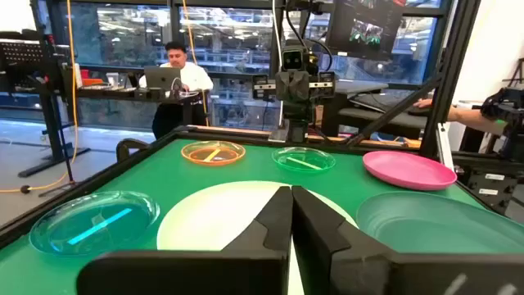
Query: If I'm looking through this camera, how far away is the light green plate near (221, 215)? I need it in cm.
Result: 39.4 cm
Query: I'm aiming for the light green plate near (221, 215): left or right from here?
Result: Left
Query: Need the vertical delta between the gripper's pointing axis and the light green plate near (221, 215) in tool coordinates. I need it in cm.
Result: Down by 17.0 cm
